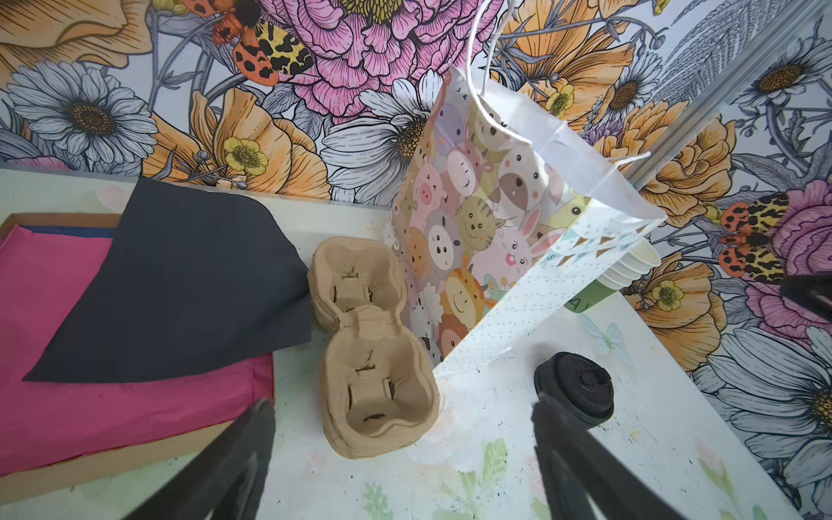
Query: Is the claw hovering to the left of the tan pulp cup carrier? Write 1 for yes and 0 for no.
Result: 0
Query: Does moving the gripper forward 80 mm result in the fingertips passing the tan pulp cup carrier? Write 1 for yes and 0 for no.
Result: 0
